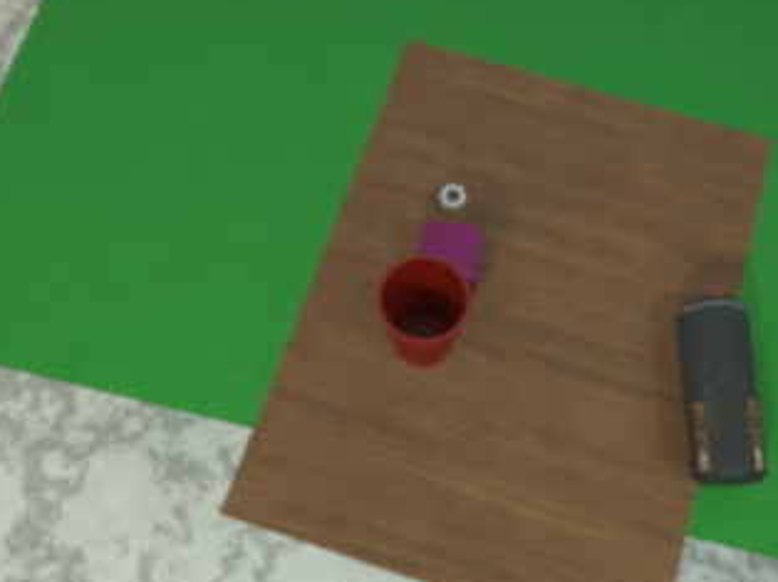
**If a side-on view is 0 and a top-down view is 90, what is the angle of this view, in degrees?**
68 degrees

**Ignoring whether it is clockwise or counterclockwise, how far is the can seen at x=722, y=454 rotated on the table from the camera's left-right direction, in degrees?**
89 degrees

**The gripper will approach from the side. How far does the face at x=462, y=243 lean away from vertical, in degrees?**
90 degrees

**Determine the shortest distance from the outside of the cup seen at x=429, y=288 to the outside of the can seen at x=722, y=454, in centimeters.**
17 centimeters

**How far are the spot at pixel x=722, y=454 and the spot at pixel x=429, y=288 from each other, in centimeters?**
24 centimeters

